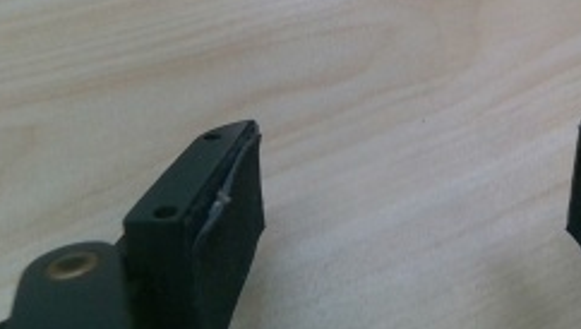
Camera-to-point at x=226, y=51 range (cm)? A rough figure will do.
15 centimetres, roughly.
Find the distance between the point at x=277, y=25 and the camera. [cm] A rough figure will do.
The depth is 15 centimetres.
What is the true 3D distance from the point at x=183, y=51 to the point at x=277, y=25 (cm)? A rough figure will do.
Close to 3 centimetres.
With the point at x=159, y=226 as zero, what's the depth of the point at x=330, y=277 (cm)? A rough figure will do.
About 5 centimetres further away.
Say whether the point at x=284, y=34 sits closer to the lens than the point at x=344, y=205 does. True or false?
False.
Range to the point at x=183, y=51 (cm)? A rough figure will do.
About 15 centimetres from the camera.
